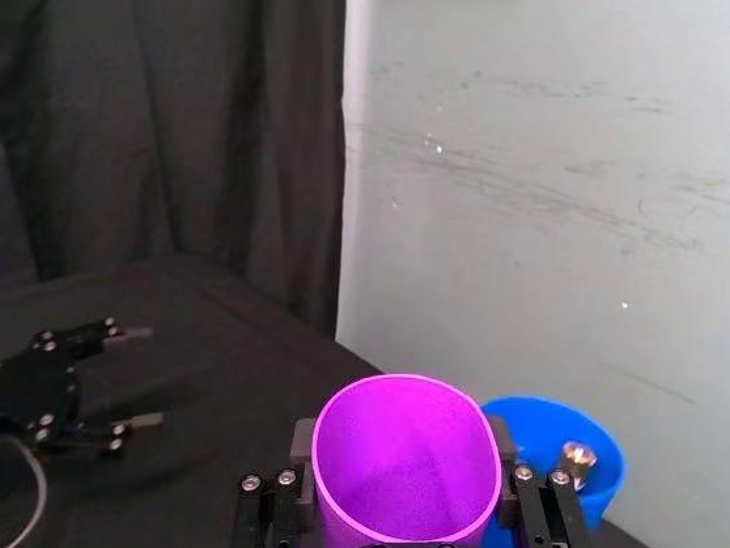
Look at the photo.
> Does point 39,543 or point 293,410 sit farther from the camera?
Point 293,410 is deeper.
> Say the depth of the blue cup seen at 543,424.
The blue cup seen at 543,424 sits about 239 mm away.
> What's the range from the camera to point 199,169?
The camera is 811 mm from point 199,169.
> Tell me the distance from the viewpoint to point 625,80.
Approximately 579 mm.
